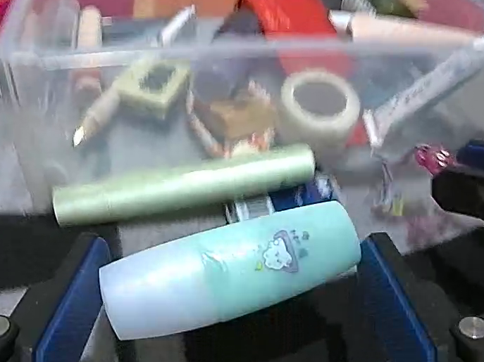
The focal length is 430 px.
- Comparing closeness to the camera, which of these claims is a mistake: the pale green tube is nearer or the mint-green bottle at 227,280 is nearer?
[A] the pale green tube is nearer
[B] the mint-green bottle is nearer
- A
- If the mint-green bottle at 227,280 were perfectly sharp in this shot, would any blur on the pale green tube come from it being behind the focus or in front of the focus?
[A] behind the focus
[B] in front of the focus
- A
